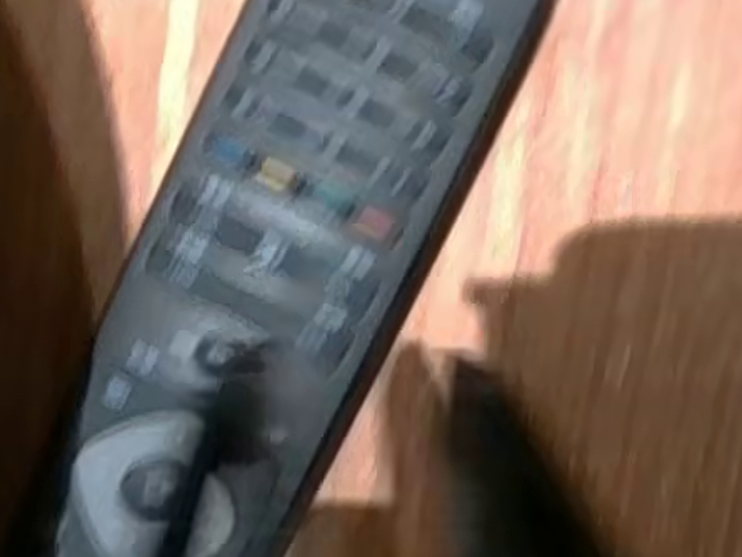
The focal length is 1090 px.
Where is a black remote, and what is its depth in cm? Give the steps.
Pixel: (371, 69)
Edge pixels: (121, 281), (362, 395)
Span in pixels = sqrt((362 - 121)^2 + (395 - 281)^2) = 267 px
Actual span: about 4.8 cm
Distance from the camera = focal length * actual span / span in pixels = 1090 * 4.8 / 267 = 19.6 cm
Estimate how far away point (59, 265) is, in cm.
21.4
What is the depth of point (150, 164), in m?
0.209
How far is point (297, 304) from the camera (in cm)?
19.1
